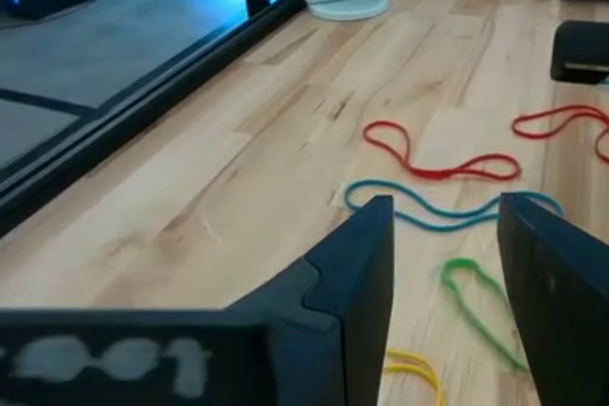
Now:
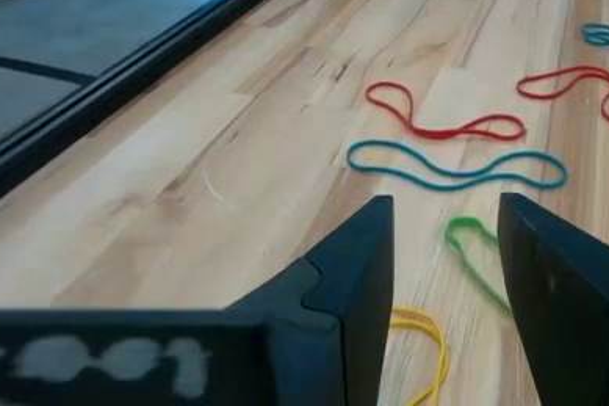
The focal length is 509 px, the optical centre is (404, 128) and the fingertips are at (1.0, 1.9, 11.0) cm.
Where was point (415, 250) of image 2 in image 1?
[412, 290]
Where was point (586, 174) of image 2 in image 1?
[580, 215]
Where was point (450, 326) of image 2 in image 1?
[446, 371]
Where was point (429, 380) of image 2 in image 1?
out of view
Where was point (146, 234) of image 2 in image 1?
[145, 275]
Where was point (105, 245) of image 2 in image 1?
[104, 286]
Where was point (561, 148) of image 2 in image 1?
[555, 188]
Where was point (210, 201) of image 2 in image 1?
[209, 242]
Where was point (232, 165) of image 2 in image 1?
[231, 205]
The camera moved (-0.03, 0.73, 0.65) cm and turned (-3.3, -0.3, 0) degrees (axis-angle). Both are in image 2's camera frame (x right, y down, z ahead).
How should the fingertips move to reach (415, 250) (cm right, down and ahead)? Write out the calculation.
Same point in image 1: (412, 290)
Lens distortion: small
With the camera's turn undone = (412, 290) rotated by (3.3, 0.3, 0) degrees = (415, 258)
Disparity in y = 258 - 250 = 8 px, too small to triangulate
Estimated depth ≈ 28.3 cm
Right of the camera = (x - centre x) · depth / focal length = (415 - 404) · 28.3 / 509 = 0.6 cm
Down from the camera = (y - centre y) · depth / focal length = (250 - 128) · 28.3 / 509 = 6.8 cm
From the fingertips = (right, down, depth) - fingertips = (0.6, 6.8, 28.3) - (1.0, 1.9, 11.0) = (-0.4, 4.9, 17.3) cm
Between the fingers? no
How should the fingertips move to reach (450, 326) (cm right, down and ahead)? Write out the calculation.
Same point in image 1: (446, 371)
Lens distortion: small
With the camera's turn undone = (446, 371) rotated by (3.3, 0.3, 0) degrees = (448, 336)
Disparity in y = 336 - 326 = 10 px
Pixels from centre = 336 - 128 = 208 px
Depth = (focal length · move down - pixels from centre · move ahead) / disparity = (509 · 0.73 - 208 · 0.65) / 10 = (371.57 - 135.2) / 10 = 236.37 / 10 = 23.6 cm
Right of the camera = (x - centre x) · depth / focal length = (450 - 404) · 23.6 / 509 = 2.1 cm
Down from the camera = (y - centre y) · depth / focal length = (326 - 128) · 23.6 / 509 = 9.2 cm
From the fingertips = (right, down, depth) - fingertips = (2.1, 9.2, 23.6) - (1.0, 1.9, 11.0) = (1.1, 7.3, 12.6) cm
Between the fingers? no
